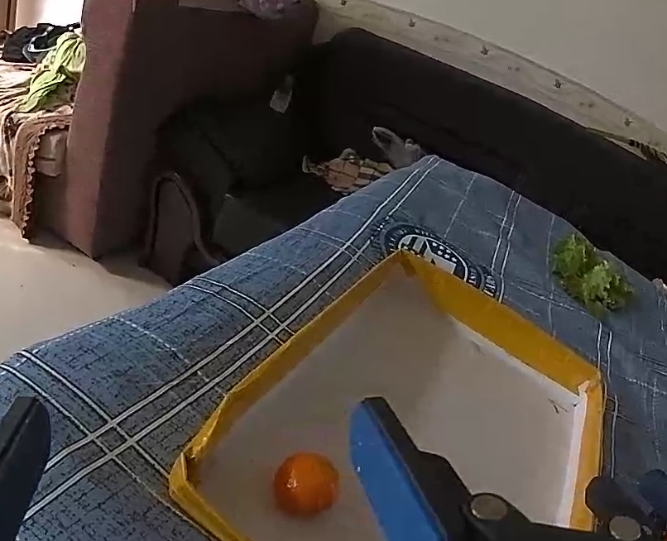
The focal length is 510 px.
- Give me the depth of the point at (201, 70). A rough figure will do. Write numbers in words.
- One hundred forty centimetres.
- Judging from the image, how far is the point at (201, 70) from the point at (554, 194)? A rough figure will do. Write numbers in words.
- One hundred eighteen centimetres.
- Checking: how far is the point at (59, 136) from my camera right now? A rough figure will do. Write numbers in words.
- One hundred thirty-five centimetres.
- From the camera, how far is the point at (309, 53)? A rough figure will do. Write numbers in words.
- One hundred seventy-six centimetres.
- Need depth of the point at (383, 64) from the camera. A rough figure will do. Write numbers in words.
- One hundred seventy centimetres.
